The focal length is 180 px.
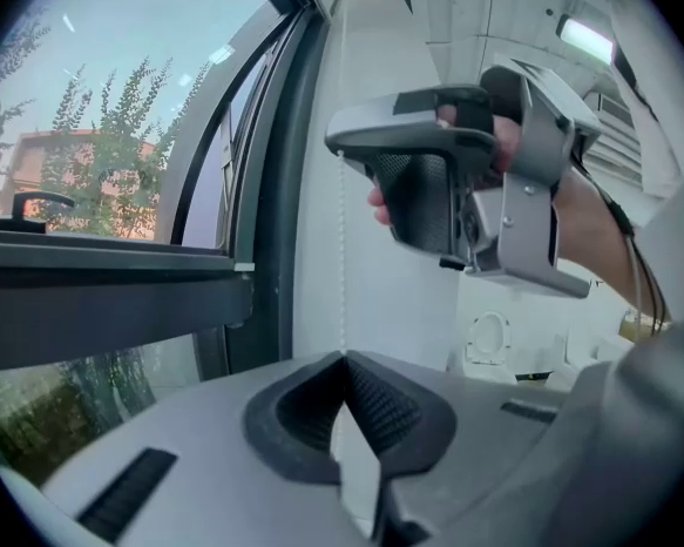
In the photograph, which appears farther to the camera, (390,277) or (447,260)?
(390,277)

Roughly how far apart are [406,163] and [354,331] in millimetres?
208

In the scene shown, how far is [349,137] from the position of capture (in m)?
0.107

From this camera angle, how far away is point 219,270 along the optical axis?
0.613ft

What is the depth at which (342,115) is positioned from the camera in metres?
0.106

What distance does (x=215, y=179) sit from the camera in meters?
0.278

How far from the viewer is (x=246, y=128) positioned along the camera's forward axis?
202mm

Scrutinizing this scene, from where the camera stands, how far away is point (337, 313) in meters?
0.249

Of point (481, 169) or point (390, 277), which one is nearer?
point (481, 169)

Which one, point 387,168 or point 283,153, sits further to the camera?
point 283,153

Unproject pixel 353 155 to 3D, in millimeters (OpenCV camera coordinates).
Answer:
(9, -90, 119)

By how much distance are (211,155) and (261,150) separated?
188 mm

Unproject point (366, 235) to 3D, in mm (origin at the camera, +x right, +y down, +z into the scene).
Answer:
(33, -50, 229)

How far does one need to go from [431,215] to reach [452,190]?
0.085ft

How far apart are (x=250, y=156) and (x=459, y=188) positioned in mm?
251

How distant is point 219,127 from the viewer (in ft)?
0.860

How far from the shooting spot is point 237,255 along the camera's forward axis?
0.676 ft
